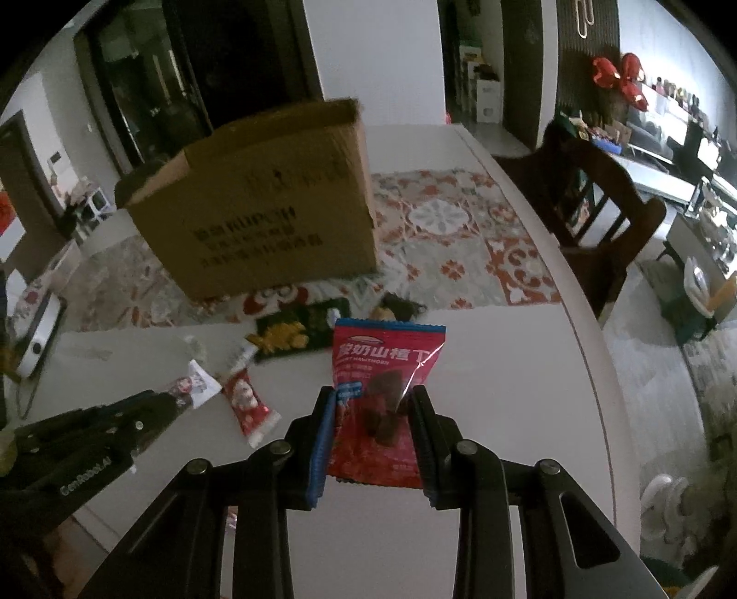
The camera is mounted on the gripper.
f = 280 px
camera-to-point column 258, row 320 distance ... 25.8 cm
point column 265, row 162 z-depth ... 17.2 cm
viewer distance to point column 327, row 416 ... 8.9 cm
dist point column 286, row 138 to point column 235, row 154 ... 4.0 cm
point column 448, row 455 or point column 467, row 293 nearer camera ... Point column 448, row 455
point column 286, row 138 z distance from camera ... 16.0 cm
